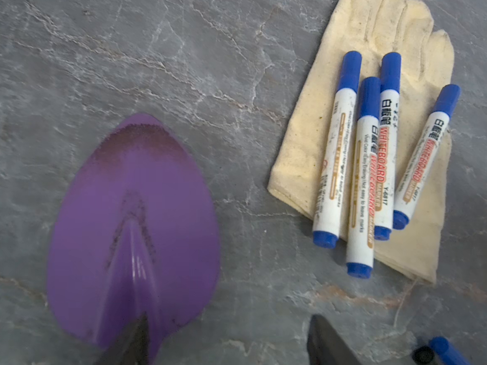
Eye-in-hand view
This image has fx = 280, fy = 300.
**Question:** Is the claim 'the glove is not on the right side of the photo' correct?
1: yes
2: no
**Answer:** 2

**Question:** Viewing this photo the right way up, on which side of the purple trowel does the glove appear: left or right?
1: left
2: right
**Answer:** 2

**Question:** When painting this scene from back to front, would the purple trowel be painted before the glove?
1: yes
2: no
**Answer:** 2

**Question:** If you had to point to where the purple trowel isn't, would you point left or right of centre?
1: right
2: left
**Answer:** 1

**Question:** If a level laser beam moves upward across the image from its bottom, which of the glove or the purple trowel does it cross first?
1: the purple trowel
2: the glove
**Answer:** 1

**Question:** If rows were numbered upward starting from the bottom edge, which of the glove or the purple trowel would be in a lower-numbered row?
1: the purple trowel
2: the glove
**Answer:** 1

